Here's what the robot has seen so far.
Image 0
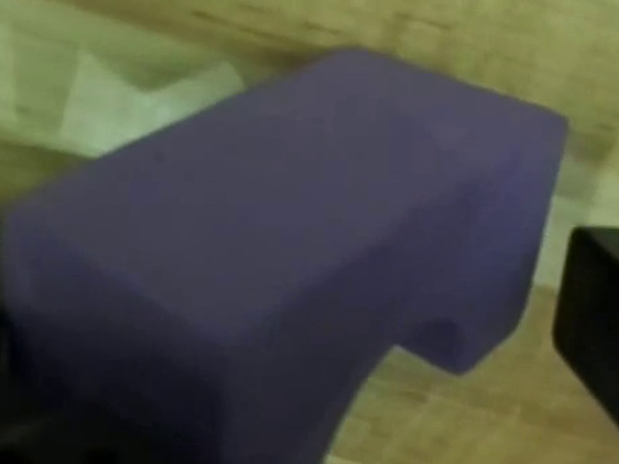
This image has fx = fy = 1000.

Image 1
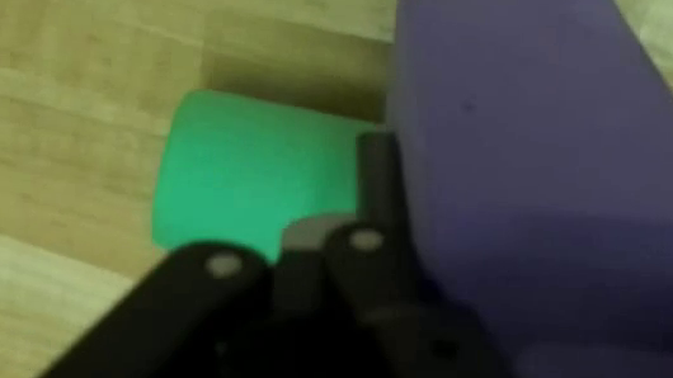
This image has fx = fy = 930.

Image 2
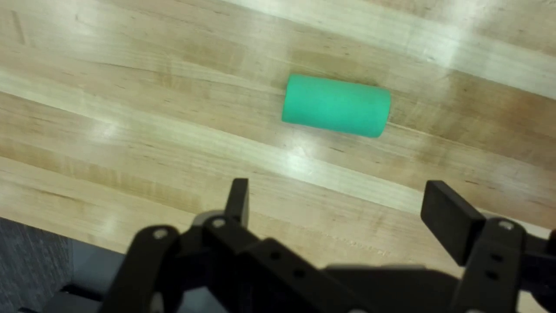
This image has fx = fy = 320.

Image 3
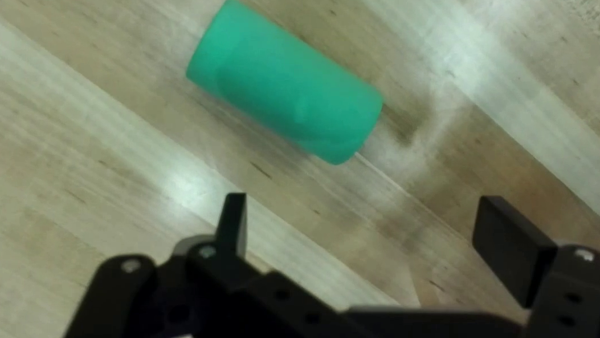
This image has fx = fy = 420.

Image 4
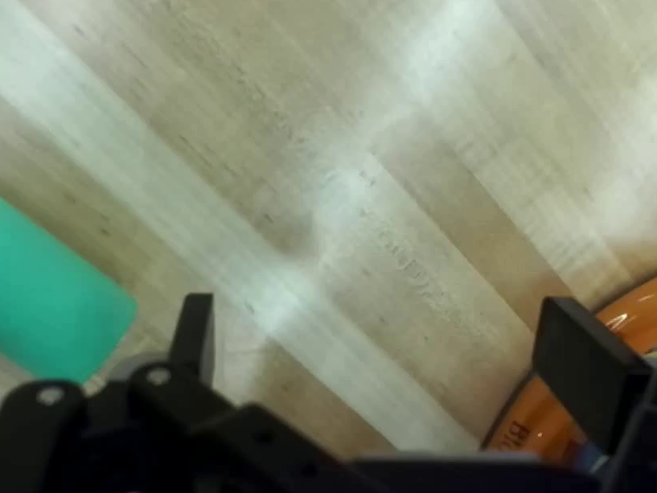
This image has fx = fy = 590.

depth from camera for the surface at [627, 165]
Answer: 0.281 meters
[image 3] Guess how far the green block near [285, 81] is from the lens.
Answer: 0.160 meters
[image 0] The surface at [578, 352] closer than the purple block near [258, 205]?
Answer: no
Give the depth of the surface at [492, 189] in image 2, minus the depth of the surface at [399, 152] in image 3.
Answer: 0.072 meters
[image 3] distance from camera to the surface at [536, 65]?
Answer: 0.194 meters
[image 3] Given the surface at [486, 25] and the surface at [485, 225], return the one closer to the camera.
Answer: the surface at [485, 225]
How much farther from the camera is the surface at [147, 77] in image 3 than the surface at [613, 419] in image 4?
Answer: 0.060 meters
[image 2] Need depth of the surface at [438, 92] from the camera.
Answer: 0.246 meters
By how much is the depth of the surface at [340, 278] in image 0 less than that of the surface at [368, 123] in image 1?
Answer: 0.084 meters
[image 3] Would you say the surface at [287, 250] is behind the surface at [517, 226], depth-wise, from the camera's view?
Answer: yes
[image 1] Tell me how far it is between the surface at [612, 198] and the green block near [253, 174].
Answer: 0.088 meters
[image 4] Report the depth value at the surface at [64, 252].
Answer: 0.178 meters
